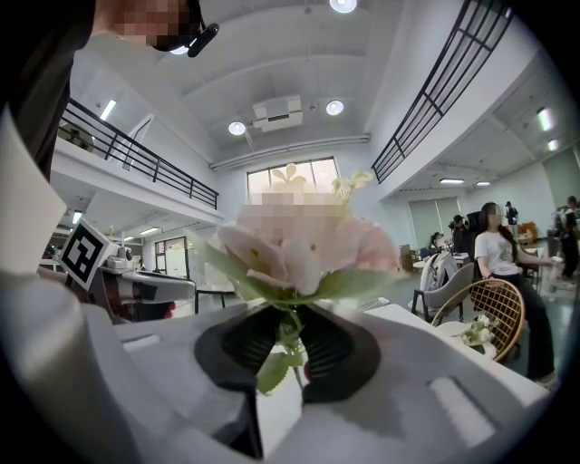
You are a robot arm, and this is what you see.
The depth of pixel (375,167) is 4.34 m.
The z-distance from the camera to pixel (231,162) is 4.95 m.
The range from the camera to pixel (285,148) is 4.71 m.
Measured from the camera, pixel (188,188) is 3.80 m away.
The scene depth at pixel (372,190) is 4.43 m.
The distance separating pixel (375,167) and pixel (285,148) is roughly 3.46 m.
The image puts pixel (313,151) at a depth of 5.03 m.
